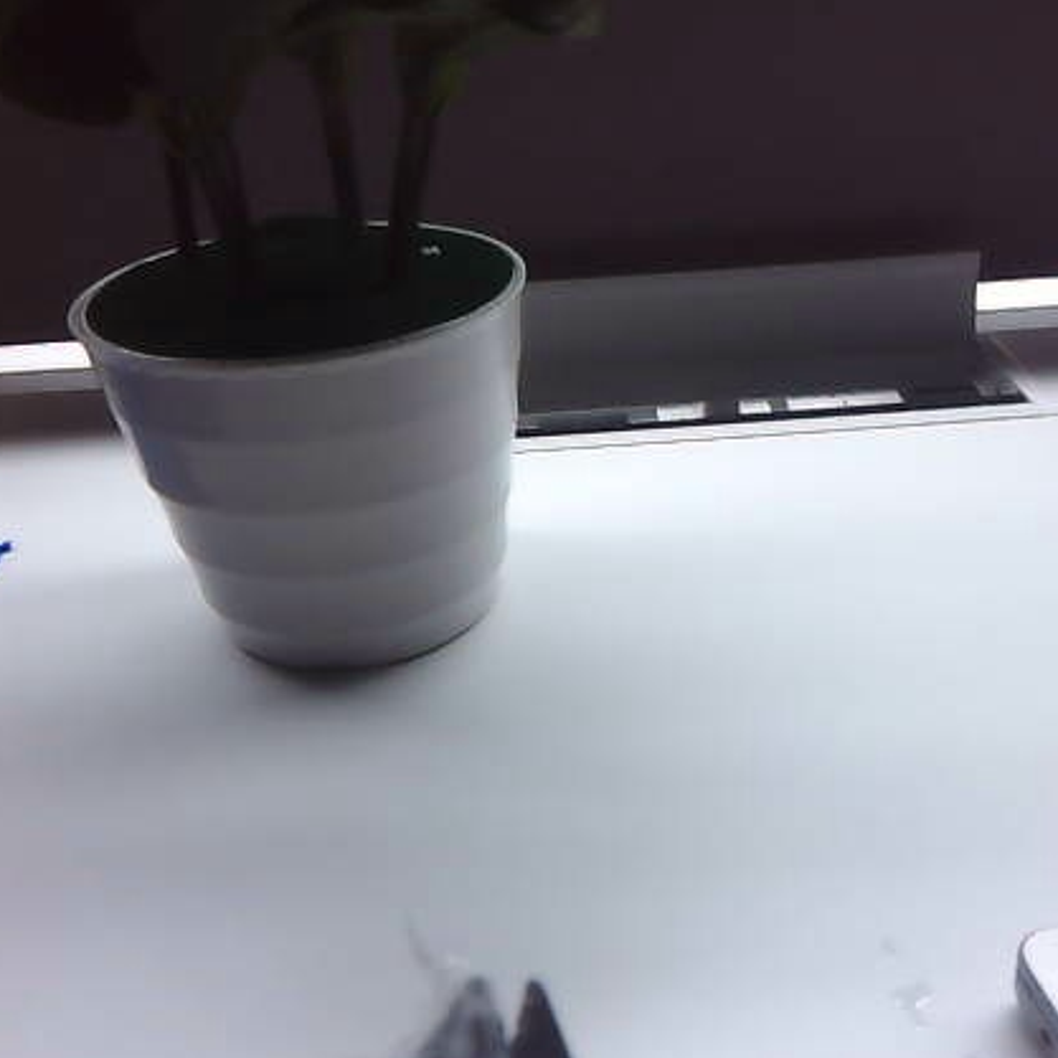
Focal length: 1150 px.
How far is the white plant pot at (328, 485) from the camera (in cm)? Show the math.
Real size ≈ 12.9 cm
Edges: (146, 476), (510, 445)
Size in the image = √((510 − 146)² + (476 − 445)²) = 365 px
Distance = focal length × real size ÷ size in the image = 1150 × 12.9 ÷ 365 = 40.6 cm
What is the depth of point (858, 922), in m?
0.33
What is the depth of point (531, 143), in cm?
66.6
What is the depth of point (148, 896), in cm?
35.5
